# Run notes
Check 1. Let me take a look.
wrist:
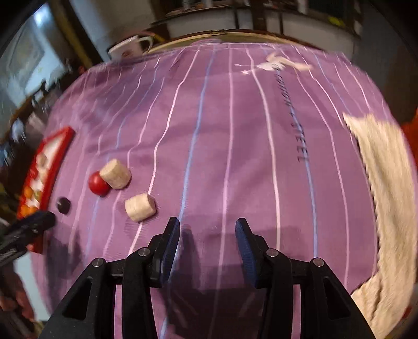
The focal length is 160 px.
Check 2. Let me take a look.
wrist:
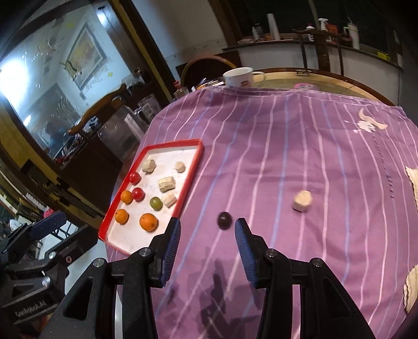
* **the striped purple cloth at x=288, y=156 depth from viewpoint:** 285 mm
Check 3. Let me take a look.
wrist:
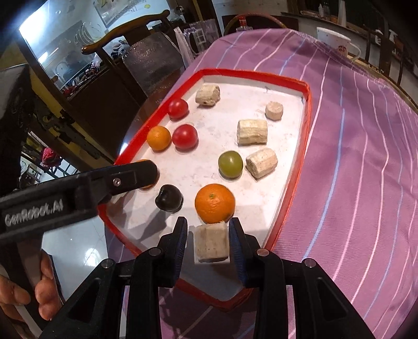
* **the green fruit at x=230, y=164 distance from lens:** 154 mm
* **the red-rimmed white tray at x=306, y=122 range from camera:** 151 mm
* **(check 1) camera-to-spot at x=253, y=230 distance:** 131 mm
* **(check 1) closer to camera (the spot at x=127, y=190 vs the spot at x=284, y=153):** the spot at x=284, y=153
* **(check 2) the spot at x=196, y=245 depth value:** 251 mm
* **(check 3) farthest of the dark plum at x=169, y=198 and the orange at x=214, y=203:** the dark plum
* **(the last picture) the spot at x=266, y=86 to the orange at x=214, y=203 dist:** 220 mm
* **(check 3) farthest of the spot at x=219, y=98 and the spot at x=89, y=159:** the spot at x=89, y=159
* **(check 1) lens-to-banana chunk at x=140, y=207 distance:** 142 mm
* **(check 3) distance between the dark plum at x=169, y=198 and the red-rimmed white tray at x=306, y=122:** 173 mm
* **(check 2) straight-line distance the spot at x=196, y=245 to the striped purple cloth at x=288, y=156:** 237 mm
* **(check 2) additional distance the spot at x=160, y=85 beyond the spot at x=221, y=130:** 1071 mm
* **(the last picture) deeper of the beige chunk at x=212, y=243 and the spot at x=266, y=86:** the spot at x=266, y=86
